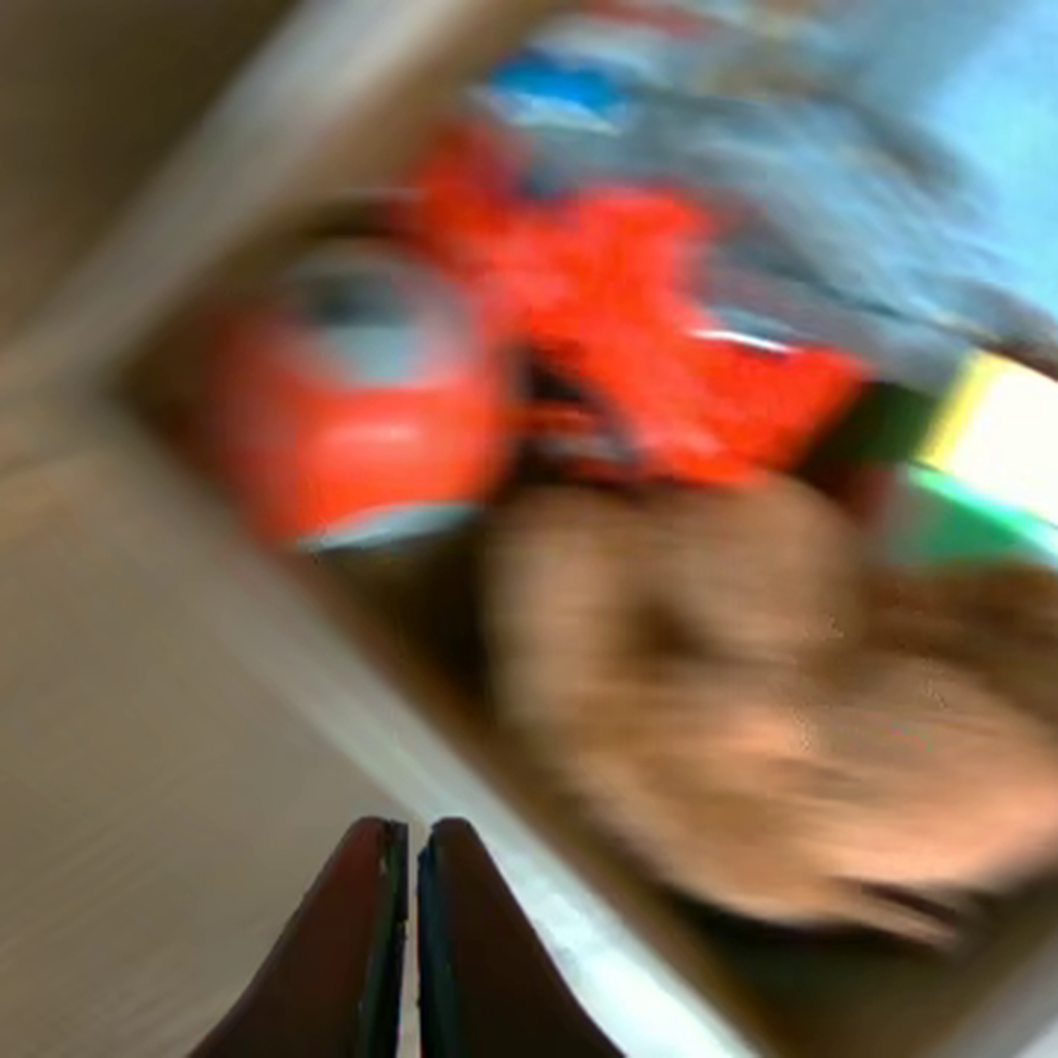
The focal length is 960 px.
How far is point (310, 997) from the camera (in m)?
0.061
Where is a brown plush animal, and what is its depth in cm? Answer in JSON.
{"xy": [833, 730], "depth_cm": 15.6}
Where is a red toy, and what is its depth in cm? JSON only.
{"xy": [700, 398], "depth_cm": 17.7}
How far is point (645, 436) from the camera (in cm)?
18.2
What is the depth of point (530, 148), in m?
0.171
